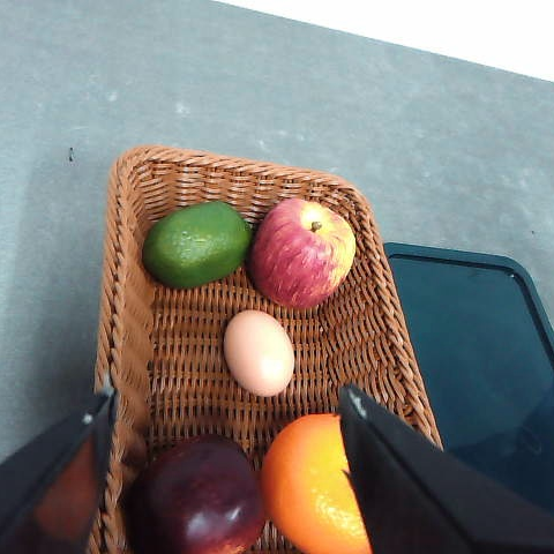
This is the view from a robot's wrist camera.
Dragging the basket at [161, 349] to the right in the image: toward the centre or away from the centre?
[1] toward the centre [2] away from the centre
[1]
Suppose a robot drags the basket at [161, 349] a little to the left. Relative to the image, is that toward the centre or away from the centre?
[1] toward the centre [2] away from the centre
[2]
